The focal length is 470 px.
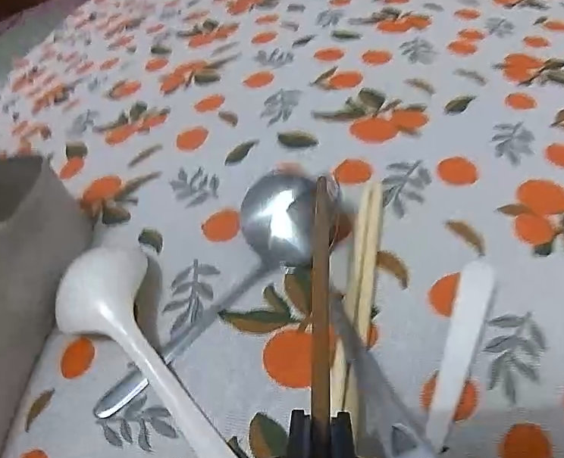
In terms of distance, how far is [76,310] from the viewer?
0.20m

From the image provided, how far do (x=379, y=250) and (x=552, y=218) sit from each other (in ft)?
0.28

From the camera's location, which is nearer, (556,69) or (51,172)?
(51,172)

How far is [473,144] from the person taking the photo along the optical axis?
232mm

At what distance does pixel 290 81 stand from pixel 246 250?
14.6 cm

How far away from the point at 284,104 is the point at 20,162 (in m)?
0.16

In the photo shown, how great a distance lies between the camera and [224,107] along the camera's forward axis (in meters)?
0.30

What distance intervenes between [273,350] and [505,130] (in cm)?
17.4

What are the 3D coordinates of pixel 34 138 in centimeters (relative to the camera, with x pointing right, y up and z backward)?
(-21.3, 8.6, -36.0)

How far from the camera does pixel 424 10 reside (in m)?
0.35

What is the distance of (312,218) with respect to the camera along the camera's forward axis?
0.19 metres

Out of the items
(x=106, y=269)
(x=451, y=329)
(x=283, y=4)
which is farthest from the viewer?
(x=283, y=4)

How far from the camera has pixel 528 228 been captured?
0.19m

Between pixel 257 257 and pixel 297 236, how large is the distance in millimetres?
32

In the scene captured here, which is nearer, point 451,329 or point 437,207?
point 451,329

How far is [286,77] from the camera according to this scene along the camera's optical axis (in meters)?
0.31

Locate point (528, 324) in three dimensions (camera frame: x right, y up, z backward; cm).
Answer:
(9.5, -3.4, -16.0)

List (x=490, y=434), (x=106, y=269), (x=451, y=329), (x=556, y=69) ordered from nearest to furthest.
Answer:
(x=490, y=434) < (x=451, y=329) < (x=106, y=269) < (x=556, y=69)

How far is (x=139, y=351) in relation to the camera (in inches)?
7.43

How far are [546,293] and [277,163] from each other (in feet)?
0.50

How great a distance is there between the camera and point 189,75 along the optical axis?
0.35 m

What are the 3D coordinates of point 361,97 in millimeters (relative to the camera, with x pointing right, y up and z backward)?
(48, 83, -279)

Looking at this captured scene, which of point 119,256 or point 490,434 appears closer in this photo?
point 490,434
